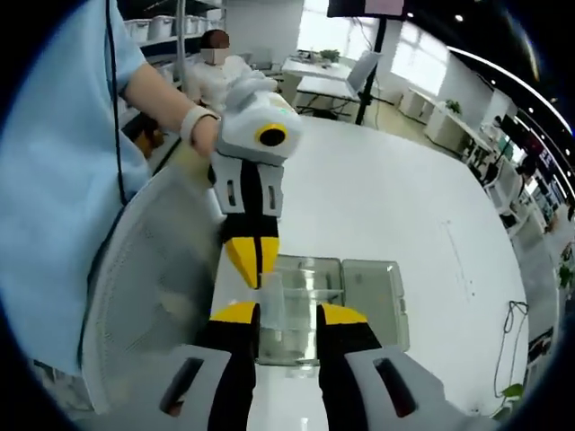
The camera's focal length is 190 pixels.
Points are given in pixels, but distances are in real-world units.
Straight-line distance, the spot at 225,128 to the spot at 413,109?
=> 4.907 metres
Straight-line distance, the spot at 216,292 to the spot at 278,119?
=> 0.262 metres
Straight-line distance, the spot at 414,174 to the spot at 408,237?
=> 0.297 metres
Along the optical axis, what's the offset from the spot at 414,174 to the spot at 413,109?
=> 2.612 metres
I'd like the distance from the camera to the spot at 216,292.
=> 0.275 metres
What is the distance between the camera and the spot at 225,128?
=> 0.146 metres
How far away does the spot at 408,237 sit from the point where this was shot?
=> 0.370 metres
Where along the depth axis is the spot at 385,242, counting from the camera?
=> 0.357 metres
